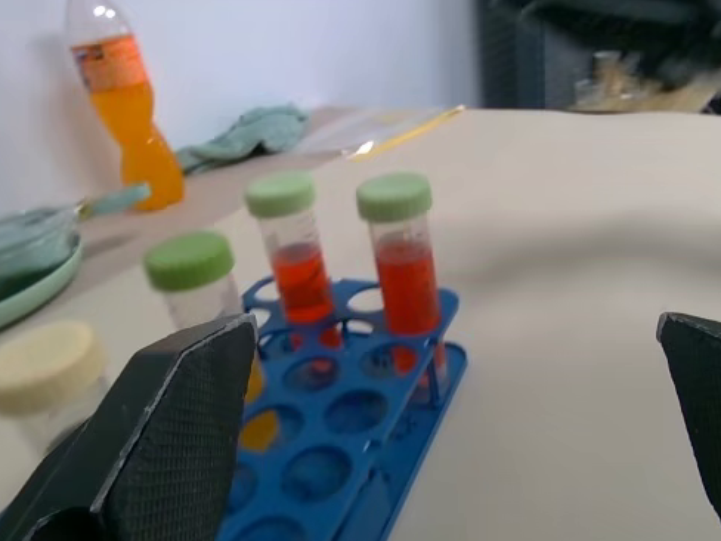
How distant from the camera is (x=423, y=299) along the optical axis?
277 mm

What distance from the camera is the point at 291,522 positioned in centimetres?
19.9

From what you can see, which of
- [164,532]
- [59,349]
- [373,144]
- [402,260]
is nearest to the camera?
[164,532]

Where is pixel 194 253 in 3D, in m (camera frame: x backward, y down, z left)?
(-0.226, -0.006, 0.062)

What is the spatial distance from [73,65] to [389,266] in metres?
0.606

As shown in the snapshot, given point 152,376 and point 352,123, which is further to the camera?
point 352,123

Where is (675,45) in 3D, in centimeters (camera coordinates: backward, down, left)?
(-27.7, -11.2, -15.6)

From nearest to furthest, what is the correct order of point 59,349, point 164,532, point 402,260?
1. point 164,532
2. point 59,349
3. point 402,260

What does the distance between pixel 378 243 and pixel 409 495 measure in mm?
117

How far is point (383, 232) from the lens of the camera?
26.4 cm

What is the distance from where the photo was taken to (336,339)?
0.300 metres

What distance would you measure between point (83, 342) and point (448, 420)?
181mm

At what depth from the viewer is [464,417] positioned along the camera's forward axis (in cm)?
29.9

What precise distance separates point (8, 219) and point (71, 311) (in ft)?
0.547

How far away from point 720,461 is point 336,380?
0.639ft

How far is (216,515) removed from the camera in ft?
0.264

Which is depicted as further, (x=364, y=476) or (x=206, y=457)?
(x=364, y=476)

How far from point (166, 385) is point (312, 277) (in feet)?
0.742

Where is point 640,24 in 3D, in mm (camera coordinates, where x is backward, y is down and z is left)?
(-275, -120, -136)

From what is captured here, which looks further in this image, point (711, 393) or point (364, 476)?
point (364, 476)

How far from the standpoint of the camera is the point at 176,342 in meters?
0.083

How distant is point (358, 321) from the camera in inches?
11.81

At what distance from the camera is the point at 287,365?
0.278 metres
